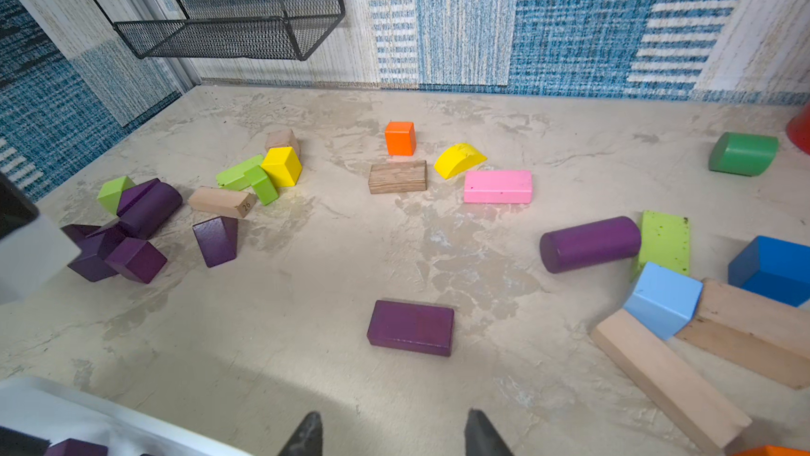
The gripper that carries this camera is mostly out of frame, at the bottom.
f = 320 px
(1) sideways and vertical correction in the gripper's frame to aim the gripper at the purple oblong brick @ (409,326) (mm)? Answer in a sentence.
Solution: Aligning the claw with the purple oblong brick @ (409,326) in gripper coordinates takes 9 millimetres right and 56 millimetres down.
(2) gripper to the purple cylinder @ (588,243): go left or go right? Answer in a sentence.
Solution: To bring the tool in line with the purple cylinder @ (588,243), nudge it right.
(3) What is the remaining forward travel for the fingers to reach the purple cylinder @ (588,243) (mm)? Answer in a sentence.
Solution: The forward offset of the purple cylinder @ (588,243) from the gripper's fingertips along the approach axis is 147 millimetres.
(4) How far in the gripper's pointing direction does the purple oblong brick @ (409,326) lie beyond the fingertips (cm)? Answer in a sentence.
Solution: The purple oblong brick @ (409,326) lies ahead of the gripper tips, along the gripper axis, by 11.8 centimetres.
